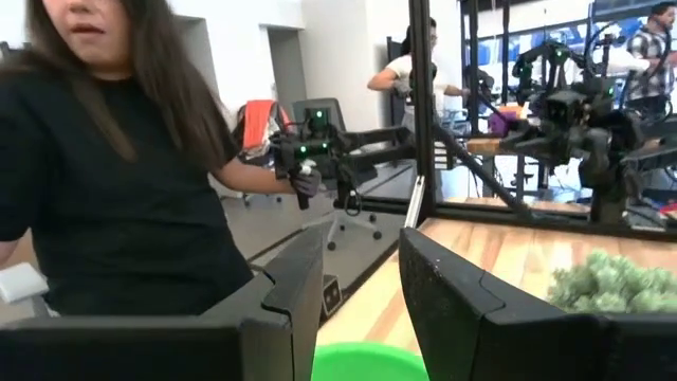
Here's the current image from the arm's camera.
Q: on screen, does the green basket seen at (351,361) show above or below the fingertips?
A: below
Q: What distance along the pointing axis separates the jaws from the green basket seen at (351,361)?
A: 0.109 m
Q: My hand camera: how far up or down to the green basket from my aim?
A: down 0.165 m
